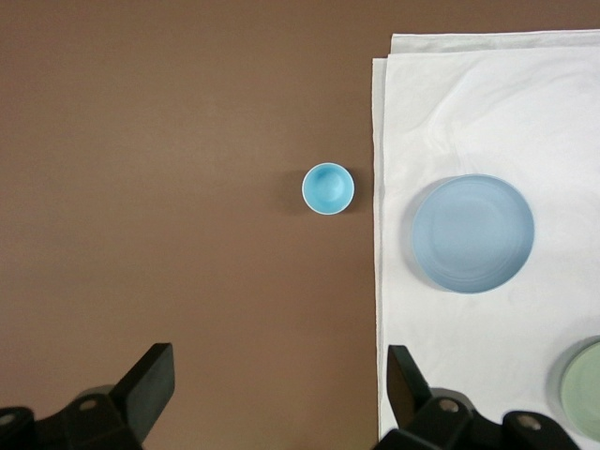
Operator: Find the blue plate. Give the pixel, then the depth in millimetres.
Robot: x=474, y=233, 604 millimeters
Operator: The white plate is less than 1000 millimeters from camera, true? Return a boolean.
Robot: This photo doesn't show any white plate.
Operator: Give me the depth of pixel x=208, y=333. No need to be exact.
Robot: 660 millimeters from the camera.
